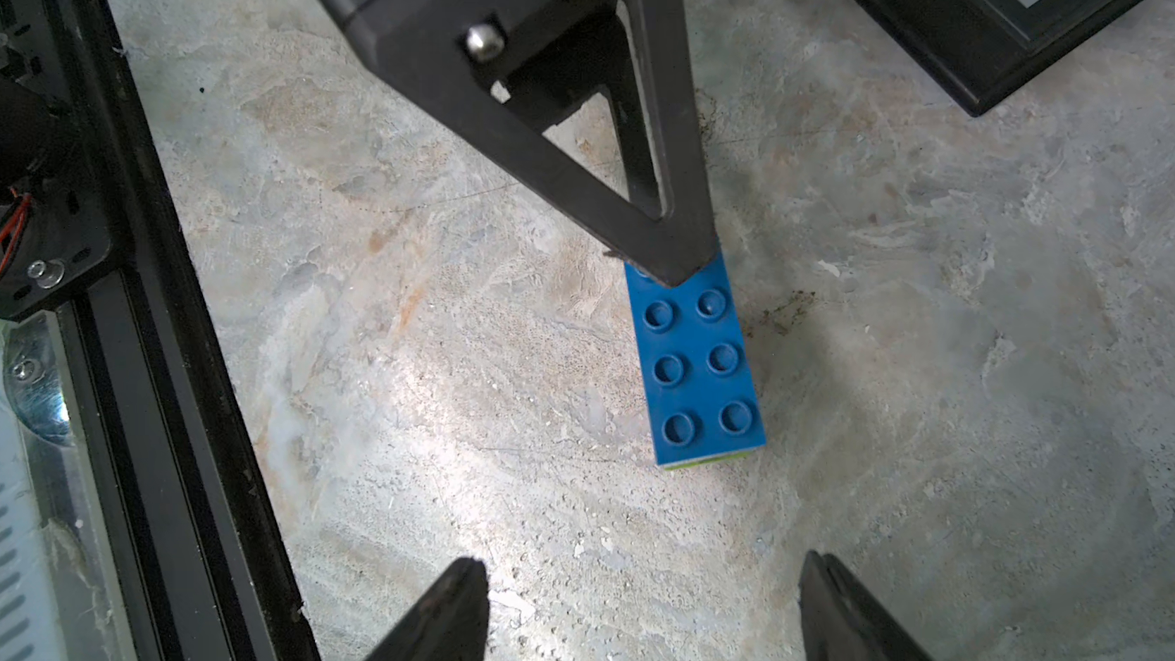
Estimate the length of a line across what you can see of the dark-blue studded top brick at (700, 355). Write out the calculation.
Real span ≈ 3.3 cm
Edge pixels: (642, 366), (744, 348)
Span in pixels = sqrt((744 - 642)^2 + (366 - 348)^2) = 104 px
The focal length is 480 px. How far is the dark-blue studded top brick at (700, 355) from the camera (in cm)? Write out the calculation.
Depth = focal length * real span / span in pixels = 480 * 3.3 / 104 = 15.2 cm
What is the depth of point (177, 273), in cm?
26.9
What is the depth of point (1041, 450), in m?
0.20
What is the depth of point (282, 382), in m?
0.24
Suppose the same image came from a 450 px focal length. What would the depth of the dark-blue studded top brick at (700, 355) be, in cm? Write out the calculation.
Depth = focal length * real span / span in pixels = 450 * 3.3 / 104 = 14.3 cm
